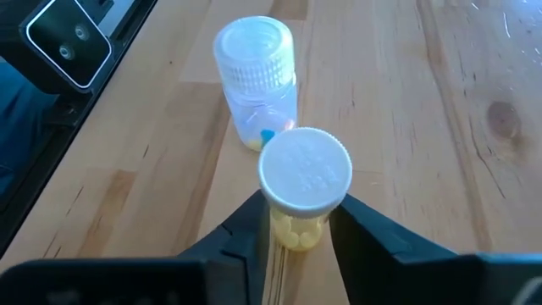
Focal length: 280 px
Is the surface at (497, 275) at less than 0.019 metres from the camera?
no
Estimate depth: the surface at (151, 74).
about 0.193 metres
